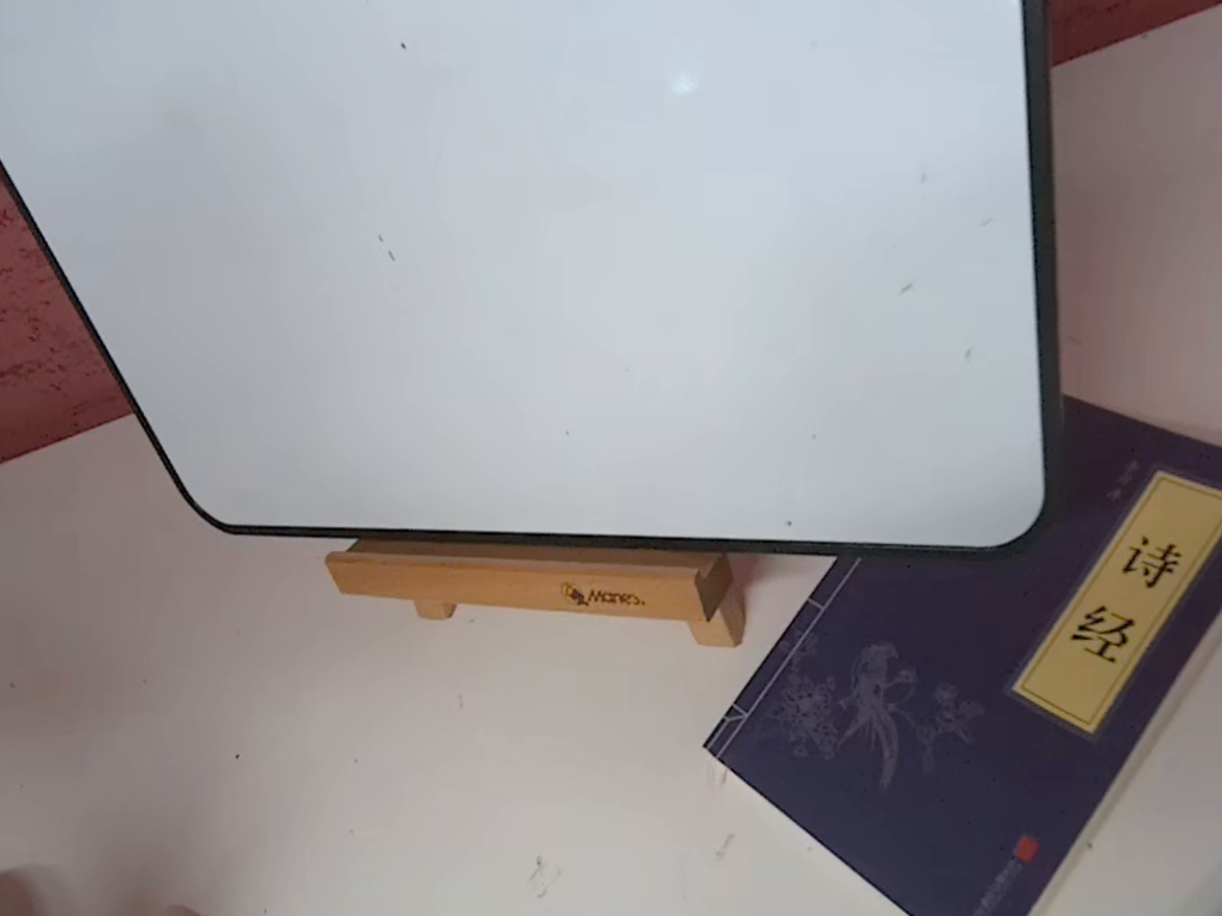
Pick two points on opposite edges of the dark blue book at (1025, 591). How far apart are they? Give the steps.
Real size ≈ 18.3 cm
Opposite edges: (847, 864), (1136, 422)
Apparent size = √((1136 - 847)² + (864 - 422)²) = 528 px
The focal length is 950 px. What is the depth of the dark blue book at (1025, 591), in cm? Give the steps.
Distance from the camera = focal length × real size / apparent size = 950 × 18.3 / 528 = 32.9 cm
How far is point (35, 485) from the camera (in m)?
0.704
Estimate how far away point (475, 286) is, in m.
0.330
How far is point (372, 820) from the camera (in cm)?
42.8
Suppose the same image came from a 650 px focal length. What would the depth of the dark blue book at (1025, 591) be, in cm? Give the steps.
Distance from the camera = focal length × real size / apparent size = 650 × 18.3 / 528 = 22.5 cm
